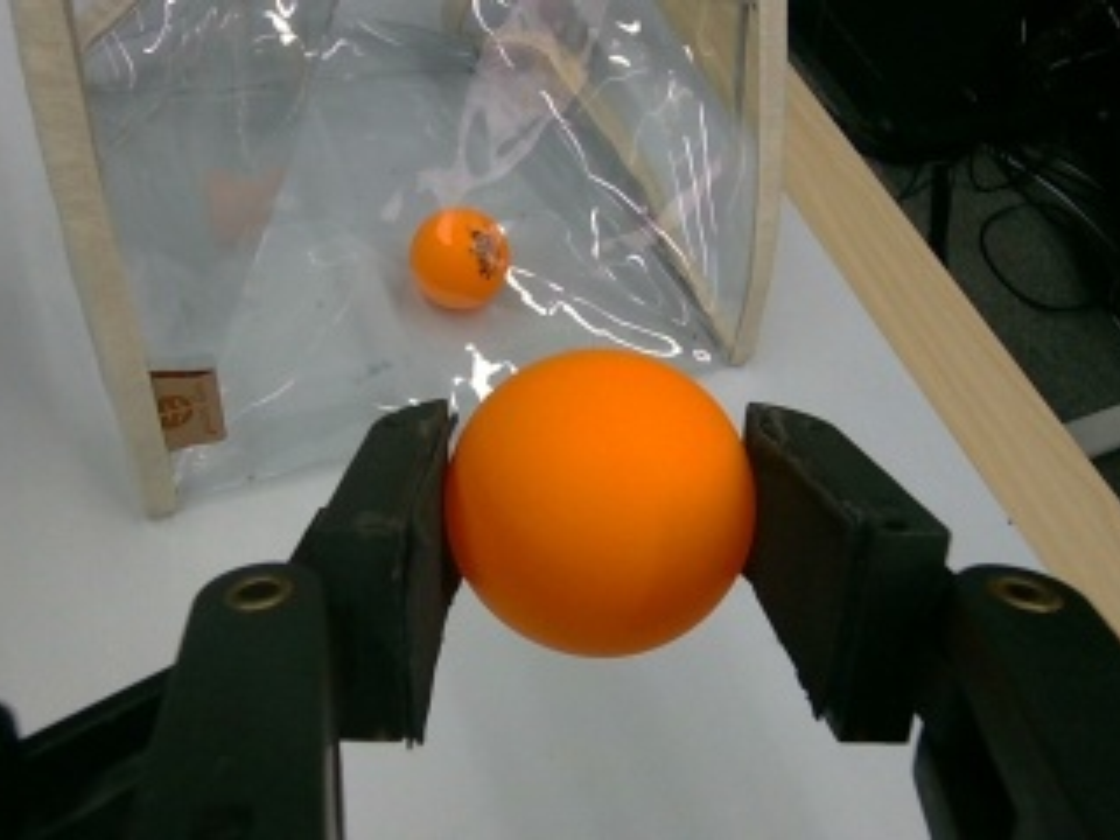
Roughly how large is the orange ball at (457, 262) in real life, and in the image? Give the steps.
Real size ≈ 4.0 cm
Edge pixels: (443, 306), (475, 210)
Size in pixels = √((475 − 443)² + (306 − 210)²) = 101 px
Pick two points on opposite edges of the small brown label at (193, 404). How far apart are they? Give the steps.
Real size ≈ 1.8 cm
Edge pixels: (158, 412), (219, 400)
Size in pixels = √((219 − 158)² + (412 − 400)²) = 62 px
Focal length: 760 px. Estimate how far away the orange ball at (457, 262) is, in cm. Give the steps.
Distance from the camera = focal length × real size ÷ size in pixels = 760 × 4.0 ÷ 101 = 30.1 cm
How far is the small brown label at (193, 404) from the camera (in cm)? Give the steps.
Distance from the camera = focal length × real size ÷ size in pixels = 760 × 1.8 ÷ 62 = 22.1 cm
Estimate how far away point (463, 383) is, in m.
0.305
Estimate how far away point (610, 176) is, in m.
0.381
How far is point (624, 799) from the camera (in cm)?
24.5
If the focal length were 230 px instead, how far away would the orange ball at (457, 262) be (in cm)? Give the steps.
Distance from the camera = focal length × real size ÷ size in pixels = 230 × 4.0 ÷ 101 = 9.1 cm
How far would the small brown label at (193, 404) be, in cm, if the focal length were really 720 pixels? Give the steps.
Distance from the camera = focal length × real size ÷ size in pixels = 720 × 1.8 ÷ 62 = 20.9 cm
